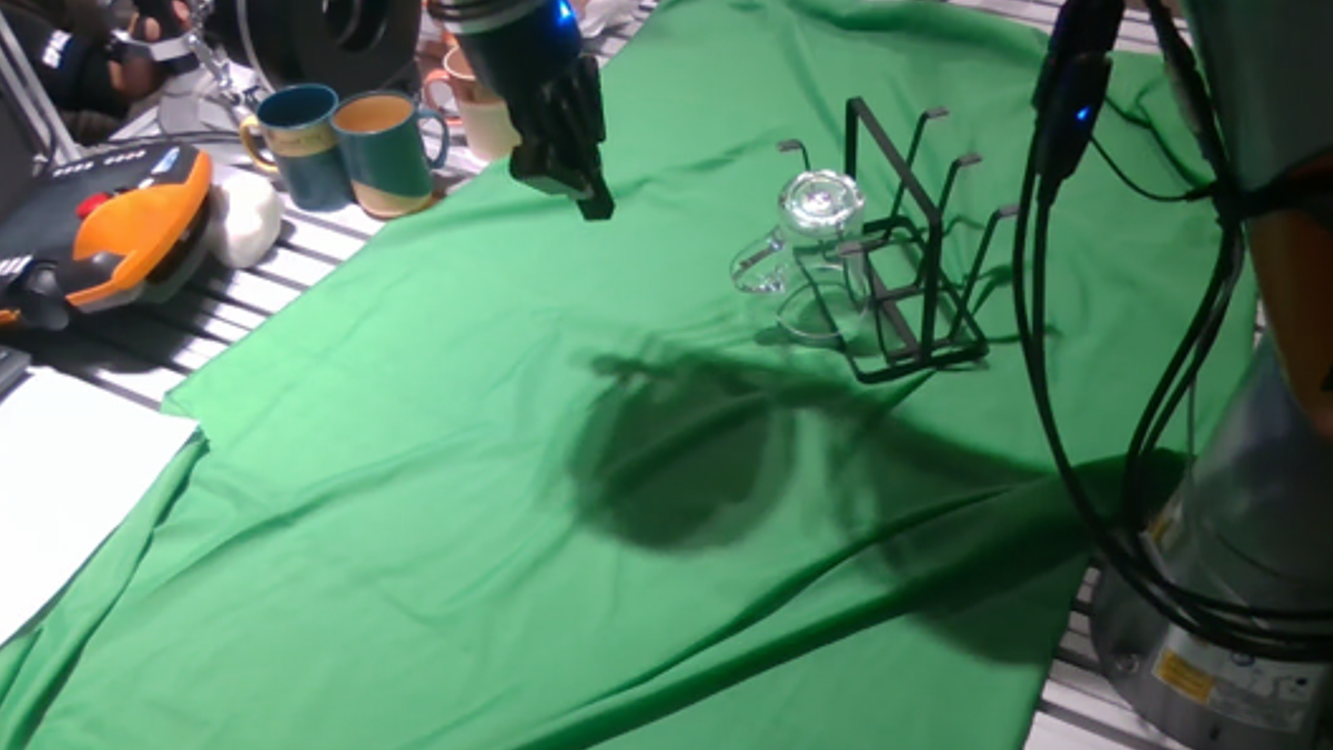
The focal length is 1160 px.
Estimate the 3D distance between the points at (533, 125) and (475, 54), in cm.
5.5
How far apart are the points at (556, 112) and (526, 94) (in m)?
0.031
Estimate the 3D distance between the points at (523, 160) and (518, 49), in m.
0.069
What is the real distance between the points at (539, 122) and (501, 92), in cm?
2.9
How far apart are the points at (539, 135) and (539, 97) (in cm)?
2.4
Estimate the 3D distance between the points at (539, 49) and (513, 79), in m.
0.026
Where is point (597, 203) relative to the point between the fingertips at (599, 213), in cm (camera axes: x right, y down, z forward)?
0.1, -0.3, -2.1
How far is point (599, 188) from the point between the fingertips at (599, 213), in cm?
2.8
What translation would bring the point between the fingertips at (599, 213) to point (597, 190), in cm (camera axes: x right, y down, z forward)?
0.2, -1.0, -2.9
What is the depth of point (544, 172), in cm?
74.9
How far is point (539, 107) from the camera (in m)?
0.743
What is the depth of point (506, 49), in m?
0.709
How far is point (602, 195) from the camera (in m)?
0.827
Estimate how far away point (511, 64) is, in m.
0.717
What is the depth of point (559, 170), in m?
0.764
